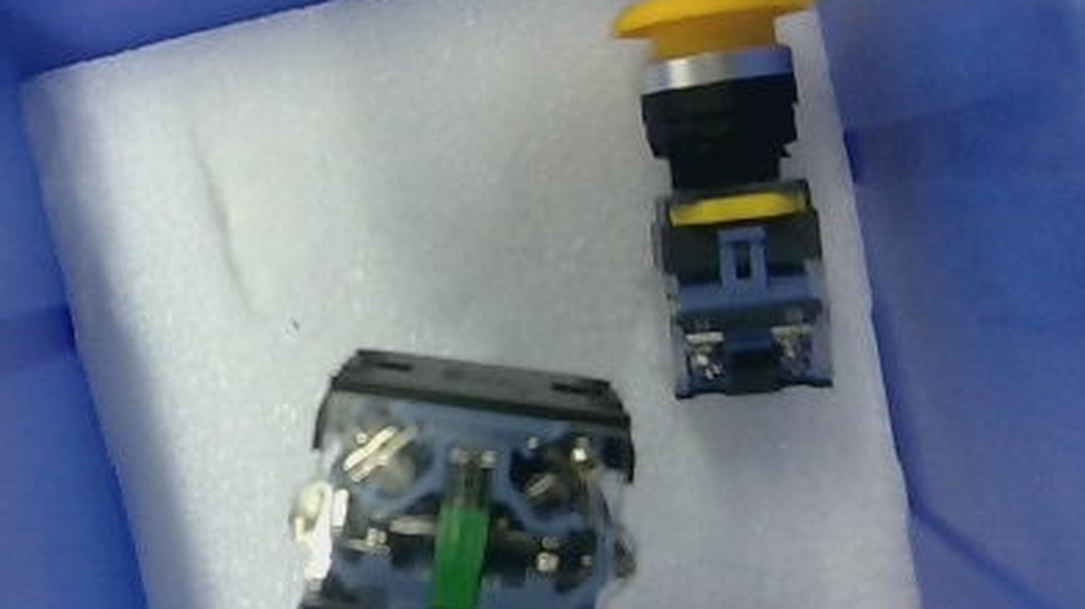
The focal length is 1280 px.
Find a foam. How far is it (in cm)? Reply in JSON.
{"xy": [408, 167], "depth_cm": 28.0}
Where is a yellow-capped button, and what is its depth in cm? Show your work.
Position in the image: (715, 17)
Opposite edges: (615, 32), (810, 6)
Apparent size = √((810 - 615)² + (32 - 6)²) = 197 px
Actual size ≈ 3.7 cm
Distance from the camera = focal length · actual size / apparent size = 1280 · 3.7 / 197 = 24.0 cm
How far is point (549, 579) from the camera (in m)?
0.136
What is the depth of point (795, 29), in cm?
26.9
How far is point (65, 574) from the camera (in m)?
0.259
